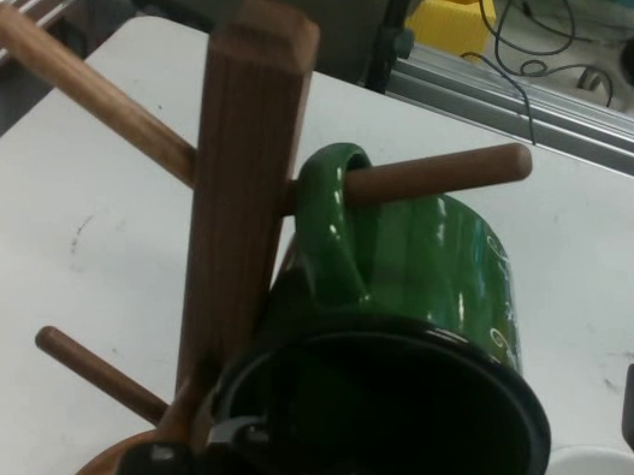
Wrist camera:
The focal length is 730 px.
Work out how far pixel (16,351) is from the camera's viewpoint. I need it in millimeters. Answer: 467 mm.
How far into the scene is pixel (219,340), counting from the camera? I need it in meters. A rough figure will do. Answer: 0.22 m.
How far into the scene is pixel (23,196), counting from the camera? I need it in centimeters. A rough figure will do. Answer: 56 cm.
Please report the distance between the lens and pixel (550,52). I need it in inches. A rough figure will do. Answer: 89 in.
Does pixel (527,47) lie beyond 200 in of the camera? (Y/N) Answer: N.
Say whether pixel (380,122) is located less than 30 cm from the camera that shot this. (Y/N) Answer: N.
